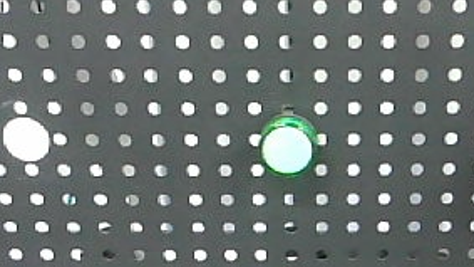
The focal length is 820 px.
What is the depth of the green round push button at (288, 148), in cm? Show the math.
True size ≈ 3.0 cm
Edges: (258, 148), (319, 148)
Size in pixels = 319 - 258 = 61 px
Distance = focal length · true size / size in pixels = 820 · 3.0 / 61 = 40.3 cm
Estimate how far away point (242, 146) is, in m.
0.403
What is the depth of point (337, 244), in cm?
42.6
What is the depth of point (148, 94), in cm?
38.9
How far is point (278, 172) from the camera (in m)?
0.394
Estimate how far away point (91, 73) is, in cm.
38.6
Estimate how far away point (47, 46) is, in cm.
38.1
